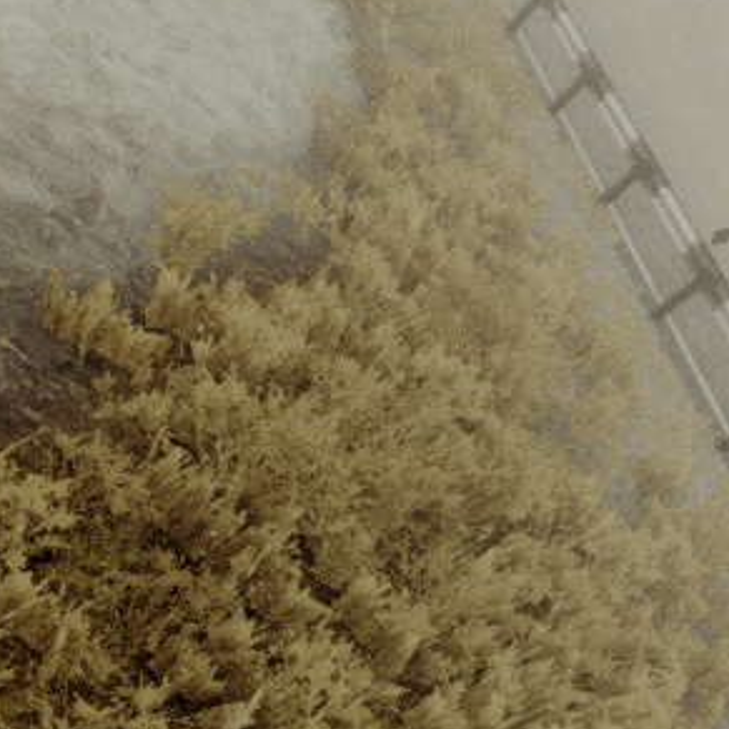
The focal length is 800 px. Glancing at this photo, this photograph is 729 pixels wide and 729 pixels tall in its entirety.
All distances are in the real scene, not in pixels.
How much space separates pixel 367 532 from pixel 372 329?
161cm

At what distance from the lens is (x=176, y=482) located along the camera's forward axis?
3.40 m

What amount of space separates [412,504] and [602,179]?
354 inches

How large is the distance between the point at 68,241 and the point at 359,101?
4380 mm

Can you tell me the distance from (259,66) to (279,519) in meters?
4.84

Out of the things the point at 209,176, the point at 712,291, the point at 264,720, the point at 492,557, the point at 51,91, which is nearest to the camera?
the point at 264,720

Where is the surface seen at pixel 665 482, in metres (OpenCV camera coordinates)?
(2.57, 0.99, 6.47)

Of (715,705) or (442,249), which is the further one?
(442,249)

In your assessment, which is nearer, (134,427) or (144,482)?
(144,482)

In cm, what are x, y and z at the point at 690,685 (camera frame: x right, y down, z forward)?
(226, 224, 503)

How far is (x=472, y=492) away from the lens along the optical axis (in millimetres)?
4647

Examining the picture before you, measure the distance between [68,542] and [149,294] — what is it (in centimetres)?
161

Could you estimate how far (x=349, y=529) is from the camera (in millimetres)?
3736

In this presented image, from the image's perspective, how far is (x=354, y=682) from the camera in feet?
10.4

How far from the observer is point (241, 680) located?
3.09m

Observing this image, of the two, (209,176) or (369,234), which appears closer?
(209,176)

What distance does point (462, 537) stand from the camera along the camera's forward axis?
4654 mm

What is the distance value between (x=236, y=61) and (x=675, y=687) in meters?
5.74

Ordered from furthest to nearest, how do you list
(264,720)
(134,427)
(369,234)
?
1. (369,234)
2. (134,427)
3. (264,720)

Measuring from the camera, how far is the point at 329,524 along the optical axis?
3349 mm

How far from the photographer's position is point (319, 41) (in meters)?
8.54

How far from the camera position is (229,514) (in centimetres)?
327

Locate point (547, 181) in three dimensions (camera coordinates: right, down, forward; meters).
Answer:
(2.32, -2.21, 10.23)
